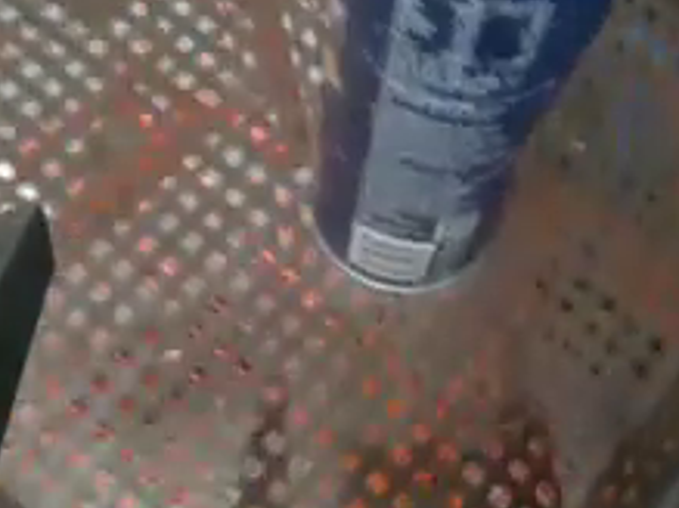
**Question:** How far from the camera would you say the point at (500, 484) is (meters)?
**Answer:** 0.349 meters

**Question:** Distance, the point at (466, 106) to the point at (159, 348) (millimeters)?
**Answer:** 154 millimeters

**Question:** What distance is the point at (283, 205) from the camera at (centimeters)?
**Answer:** 37.4 centimeters

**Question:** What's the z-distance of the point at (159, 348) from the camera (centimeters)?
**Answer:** 35.5 centimeters

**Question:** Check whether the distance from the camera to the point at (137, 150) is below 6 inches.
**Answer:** no

